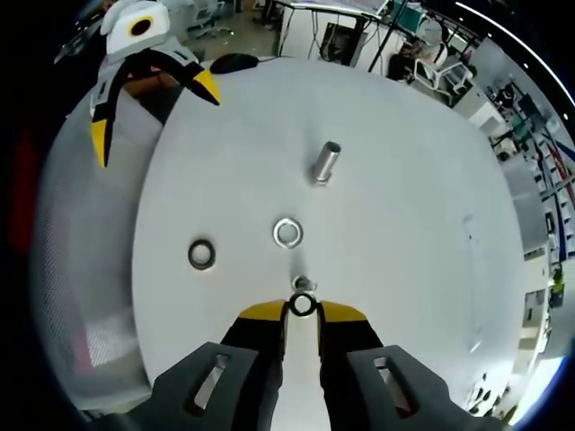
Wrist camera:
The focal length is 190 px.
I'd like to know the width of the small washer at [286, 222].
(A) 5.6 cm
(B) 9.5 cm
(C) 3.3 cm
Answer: C
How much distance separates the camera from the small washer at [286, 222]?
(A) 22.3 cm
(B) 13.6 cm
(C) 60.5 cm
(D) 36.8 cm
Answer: A
